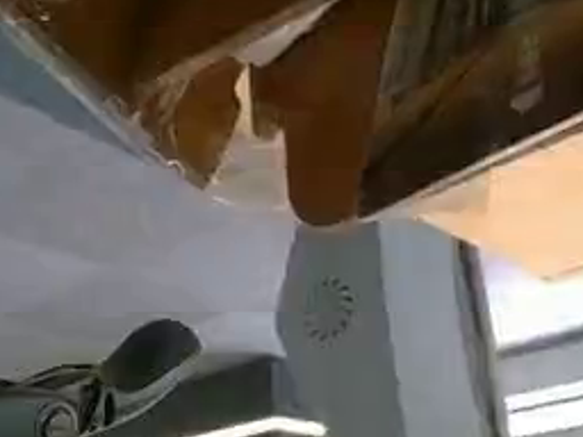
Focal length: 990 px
> Which lies at the greater depth: point x=208, y=3 or point x=69, y=235?
point x=69, y=235
> Checking: how far is point x=374, y=413 from my camera right now (metres)? Just the number.
1.29
> Please report the distance between the lens and point x=39, y=180. I need it in metres. Just the number.
2.07
> From point x=39, y=180, how far is point x=69, y=235 (metres)? Just the number.
0.27
